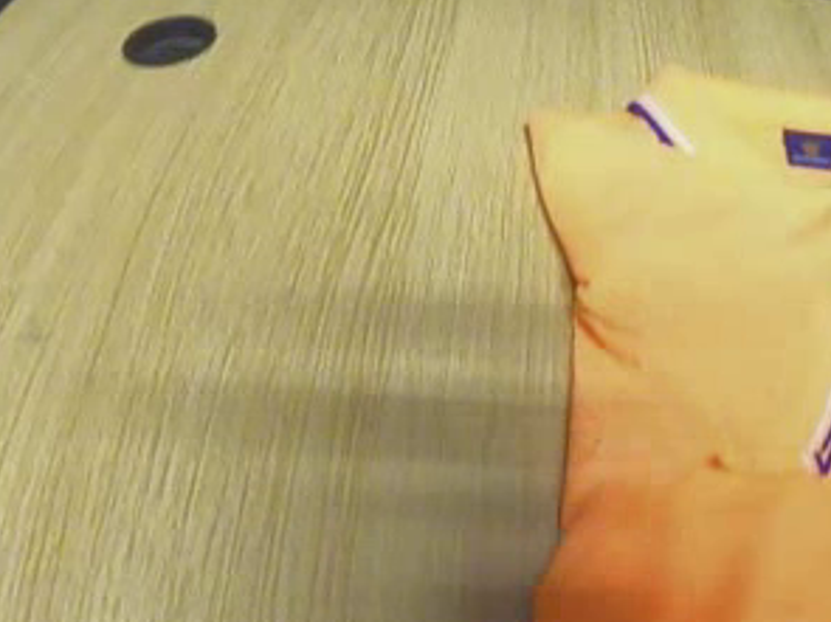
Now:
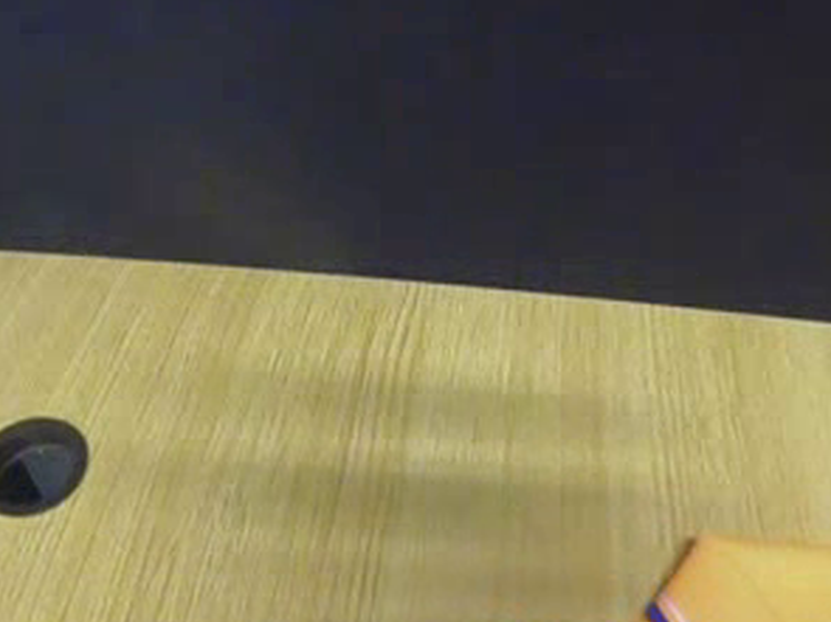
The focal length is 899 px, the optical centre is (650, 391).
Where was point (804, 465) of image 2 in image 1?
[750, 65]
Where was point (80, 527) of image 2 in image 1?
[224, 81]
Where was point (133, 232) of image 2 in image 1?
out of view
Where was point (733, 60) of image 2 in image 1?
out of view
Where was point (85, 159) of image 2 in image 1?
out of view
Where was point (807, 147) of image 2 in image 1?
out of view
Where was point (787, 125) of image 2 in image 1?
out of view
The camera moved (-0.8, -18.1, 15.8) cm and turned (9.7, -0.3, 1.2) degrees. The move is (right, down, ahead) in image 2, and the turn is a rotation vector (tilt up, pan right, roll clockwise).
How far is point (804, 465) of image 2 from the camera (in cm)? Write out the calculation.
Same point in image 1: (750, 65)
Lens distortion: too large to triangulate
Depth by eye ≈ 40.7 cm
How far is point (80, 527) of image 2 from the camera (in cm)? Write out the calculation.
Same point in image 1: (224, 81)
Lens distortion: too large to triangulate
Depth by eye ≈ 31.3 cm
